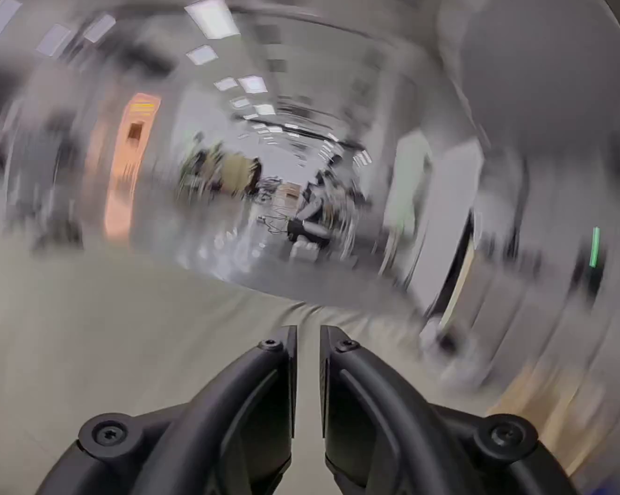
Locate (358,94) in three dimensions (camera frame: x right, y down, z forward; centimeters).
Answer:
(111.6, -346.1, 531.8)

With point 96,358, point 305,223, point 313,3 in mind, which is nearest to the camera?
point 96,358

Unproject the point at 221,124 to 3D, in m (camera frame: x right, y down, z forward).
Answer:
(-2.122, -2.900, 5.665)

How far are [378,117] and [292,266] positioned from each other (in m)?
4.318

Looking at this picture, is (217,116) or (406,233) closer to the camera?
(406,233)

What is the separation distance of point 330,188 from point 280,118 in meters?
2.808

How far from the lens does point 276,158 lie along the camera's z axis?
5.838 meters

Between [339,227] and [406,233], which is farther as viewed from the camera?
[339,227]

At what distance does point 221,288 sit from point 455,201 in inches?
110.45

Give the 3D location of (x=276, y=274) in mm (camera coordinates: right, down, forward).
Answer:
(-335, 277, 2681)

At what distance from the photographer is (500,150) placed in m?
0.914

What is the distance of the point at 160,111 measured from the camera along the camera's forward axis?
5.500 meters

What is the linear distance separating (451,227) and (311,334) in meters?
2.503

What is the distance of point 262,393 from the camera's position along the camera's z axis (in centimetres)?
7.1

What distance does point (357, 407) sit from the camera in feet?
0.222

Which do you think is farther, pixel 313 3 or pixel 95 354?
pixel 313 3

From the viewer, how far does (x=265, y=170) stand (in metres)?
5.854

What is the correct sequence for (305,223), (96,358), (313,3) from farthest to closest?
(305,223)
(313,3)
(96,358)

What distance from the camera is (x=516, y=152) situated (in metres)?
0.864

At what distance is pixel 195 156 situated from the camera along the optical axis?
5.746 metres

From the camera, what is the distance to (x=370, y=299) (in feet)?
9.477

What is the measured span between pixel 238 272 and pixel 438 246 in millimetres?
2228

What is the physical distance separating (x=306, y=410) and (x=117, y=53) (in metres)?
8.099
